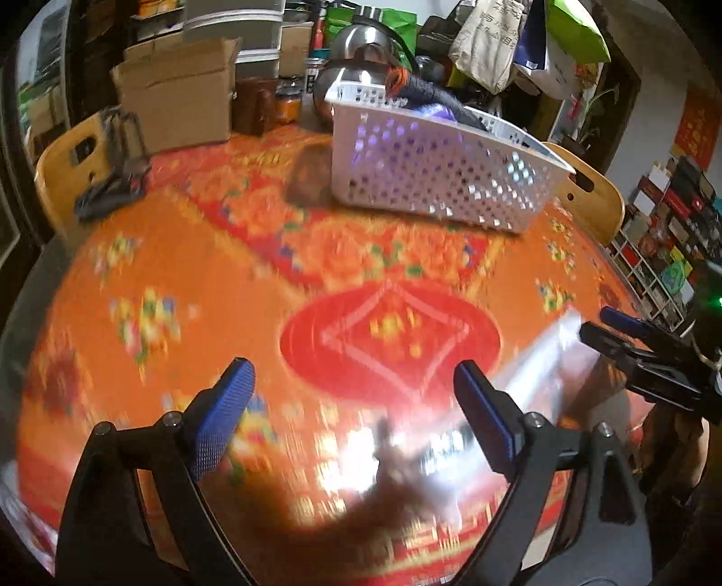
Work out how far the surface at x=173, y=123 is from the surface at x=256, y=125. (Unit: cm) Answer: 16.3cm
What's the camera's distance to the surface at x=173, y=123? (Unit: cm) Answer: 34.7cm
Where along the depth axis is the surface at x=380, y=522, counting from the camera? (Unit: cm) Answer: 11.5cm
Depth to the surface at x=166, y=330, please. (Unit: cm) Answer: 17.5cm
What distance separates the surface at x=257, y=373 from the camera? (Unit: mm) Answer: 169mm
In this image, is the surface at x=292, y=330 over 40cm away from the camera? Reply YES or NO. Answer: NO
